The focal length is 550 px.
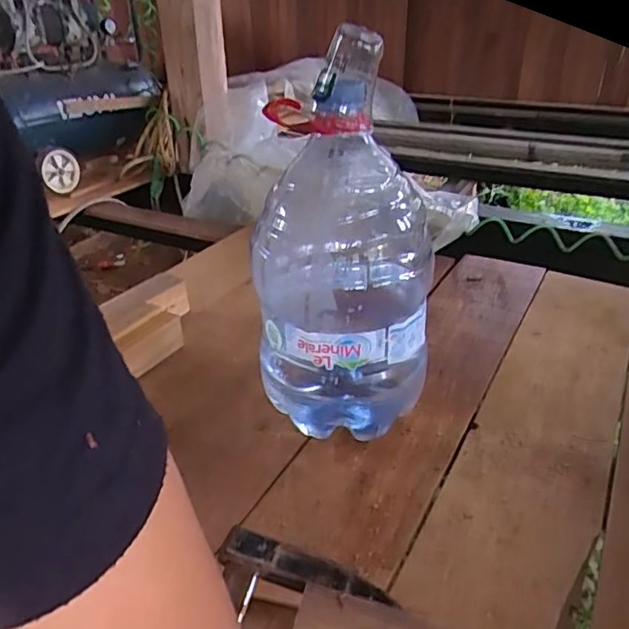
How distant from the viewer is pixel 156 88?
195.9 centimetres

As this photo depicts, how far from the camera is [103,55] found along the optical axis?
1.901 meters

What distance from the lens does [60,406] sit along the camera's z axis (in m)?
0.142

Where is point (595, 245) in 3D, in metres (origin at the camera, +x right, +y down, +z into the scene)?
(0.613, -0.151, 1.212)

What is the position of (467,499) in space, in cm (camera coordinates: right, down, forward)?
(19.8, 24.0, 71.8)

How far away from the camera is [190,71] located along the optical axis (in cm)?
183.5

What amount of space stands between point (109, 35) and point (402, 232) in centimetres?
171.6

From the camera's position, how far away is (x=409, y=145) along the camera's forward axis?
232.8 centimetres

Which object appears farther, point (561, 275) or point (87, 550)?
point (561, 275)

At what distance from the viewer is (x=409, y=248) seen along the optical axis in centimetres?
65.6

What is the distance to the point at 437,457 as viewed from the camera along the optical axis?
2.549 feet

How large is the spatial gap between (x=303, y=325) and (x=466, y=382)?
354 millimetres

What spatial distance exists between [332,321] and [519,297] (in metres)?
0.594

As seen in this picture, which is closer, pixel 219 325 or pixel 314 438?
pixel 314 438

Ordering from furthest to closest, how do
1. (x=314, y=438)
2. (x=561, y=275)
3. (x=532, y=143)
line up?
(x=532, y=143) > (x=561, y=275) > (x=314, y=438)

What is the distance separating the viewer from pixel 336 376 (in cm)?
77.8

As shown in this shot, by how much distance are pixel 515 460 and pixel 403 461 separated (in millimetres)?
157

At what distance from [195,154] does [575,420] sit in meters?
1.486

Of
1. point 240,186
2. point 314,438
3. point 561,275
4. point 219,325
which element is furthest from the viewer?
point 240,186

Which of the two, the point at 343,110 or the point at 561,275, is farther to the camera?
the point at 561,275

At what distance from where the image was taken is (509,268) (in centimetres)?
124.1

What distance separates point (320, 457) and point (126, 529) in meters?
0.652

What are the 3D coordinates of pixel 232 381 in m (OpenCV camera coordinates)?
(-0.145, 0.118, 0.979)
